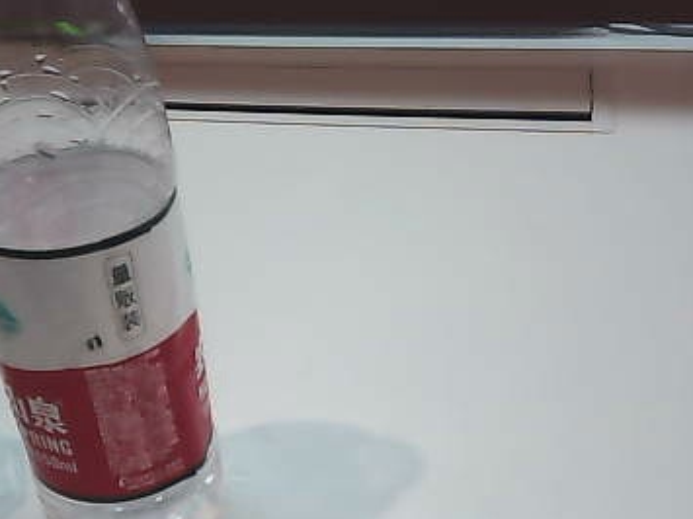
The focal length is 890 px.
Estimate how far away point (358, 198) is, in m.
0.51
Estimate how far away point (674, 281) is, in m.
0.42
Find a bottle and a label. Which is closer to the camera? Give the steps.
Bottle: pixel (34, 82), depth ≈ 21.1 cm
Label: pixel (94, 326), depth ≈ 24.0 cm
Comparison: 21.1 < 24.0
Closer: bottle
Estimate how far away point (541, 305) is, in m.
0.41
